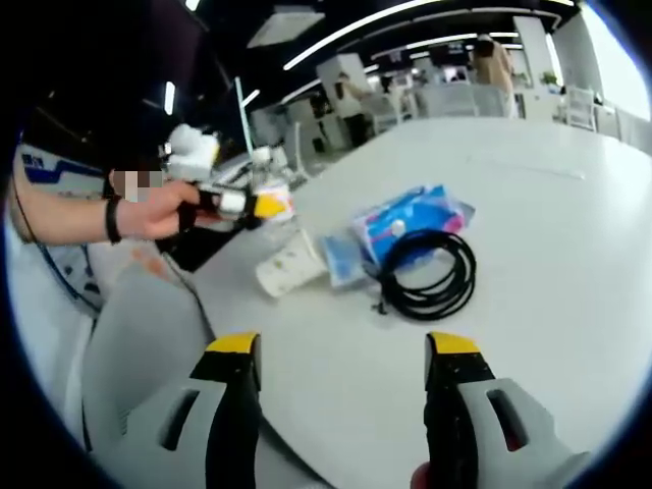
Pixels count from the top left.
Q1. width of the paper cup at (297, 264) (mm)?
A1. It's about 51 mm across.

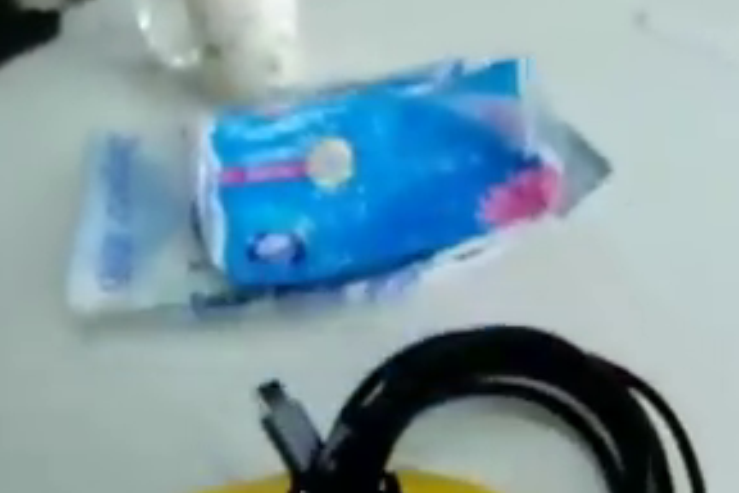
Q2. width of the blue tissue pack at (337, 186) (mm)?
A2. It's about 70 mm across.

